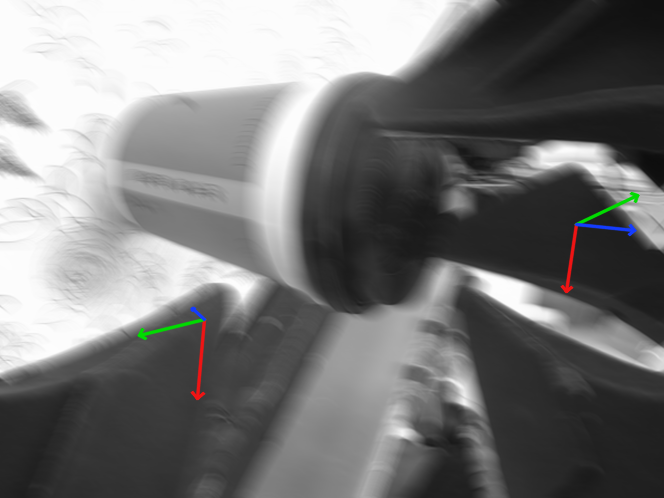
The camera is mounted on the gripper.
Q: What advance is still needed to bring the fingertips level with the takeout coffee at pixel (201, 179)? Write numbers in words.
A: three centimetres
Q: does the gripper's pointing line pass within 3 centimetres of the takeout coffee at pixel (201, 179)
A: no
